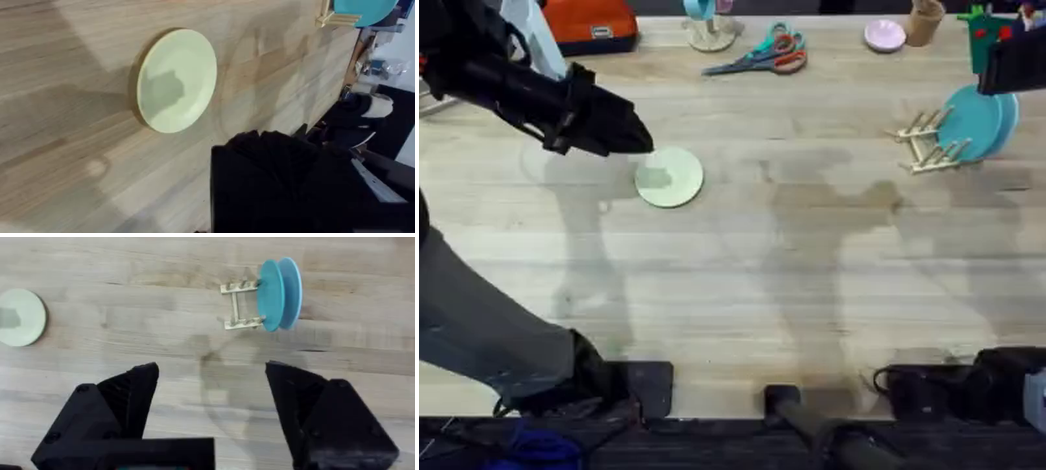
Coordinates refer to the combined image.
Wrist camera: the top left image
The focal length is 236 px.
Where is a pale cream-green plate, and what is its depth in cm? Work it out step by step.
Pixel: (176, 81)
Edges: (174, 28), (174, 133)
Apparent span = 133 − 28 = 105 px
Physical span ≈ 11.5 cm
Distance from the camera = focal length × physical span ÷ apparent span = 236 × 11.5 ÷ 105 = 25.8 cm
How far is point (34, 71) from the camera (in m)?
0.16
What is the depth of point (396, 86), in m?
2.25
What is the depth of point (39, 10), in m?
0.15
